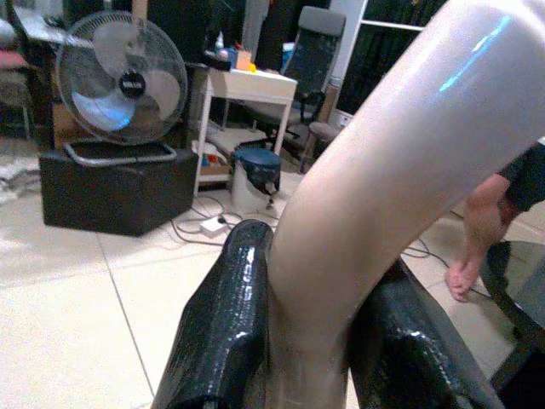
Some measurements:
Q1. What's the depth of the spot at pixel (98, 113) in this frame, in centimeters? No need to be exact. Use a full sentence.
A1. The range from the camera to the spot at pixel (98, 113) is 114 cm.

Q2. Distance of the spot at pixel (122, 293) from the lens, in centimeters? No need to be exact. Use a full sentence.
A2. The spot at pixel (122, 293) appears at a camera distance of 106 cm.

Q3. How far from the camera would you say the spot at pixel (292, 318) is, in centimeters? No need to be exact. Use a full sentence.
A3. The spot at pixel (292, 318) has a depth from the camera of 7 cm.

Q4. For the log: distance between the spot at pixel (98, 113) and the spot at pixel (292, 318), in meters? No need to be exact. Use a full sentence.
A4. The distance of the spot at pixel (98, 113) from the spot at pixel (292, 318) is about 1.26 m.

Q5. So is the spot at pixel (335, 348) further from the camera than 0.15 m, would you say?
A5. No.

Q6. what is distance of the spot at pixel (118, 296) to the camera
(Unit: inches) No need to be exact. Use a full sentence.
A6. The camera is separated from the spot at pixel (118, 296) by 41 in.

